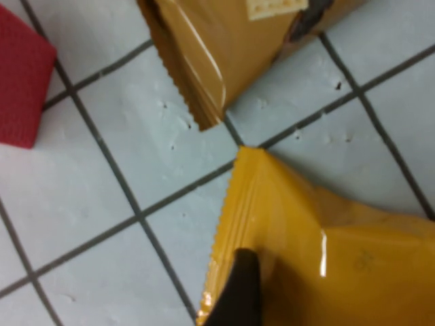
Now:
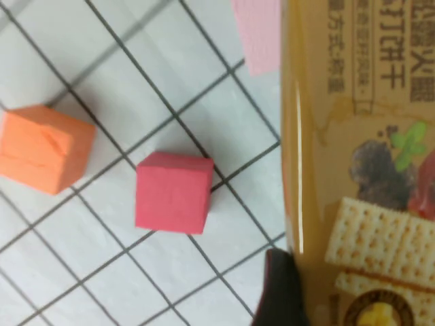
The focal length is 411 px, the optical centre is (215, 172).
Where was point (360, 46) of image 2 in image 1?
out of view
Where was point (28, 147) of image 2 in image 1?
out of view
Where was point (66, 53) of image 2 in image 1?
out of view
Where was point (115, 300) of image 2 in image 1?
out of view
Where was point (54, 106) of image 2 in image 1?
out of view
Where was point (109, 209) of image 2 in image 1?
out of view
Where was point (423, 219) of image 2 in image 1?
out of view
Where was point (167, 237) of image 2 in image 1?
out of view
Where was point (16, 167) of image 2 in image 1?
out of view
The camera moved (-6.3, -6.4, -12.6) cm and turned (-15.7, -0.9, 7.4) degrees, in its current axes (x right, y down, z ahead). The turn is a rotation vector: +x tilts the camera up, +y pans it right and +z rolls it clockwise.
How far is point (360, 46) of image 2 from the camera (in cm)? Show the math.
Match in image 1: out of view, so can't triangulate
Depth by eye ≈ 8.6 cm
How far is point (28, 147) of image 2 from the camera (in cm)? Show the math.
Match in image 1: out of view, so can't triangulate
Depth by eye ≈ 22.0 cm
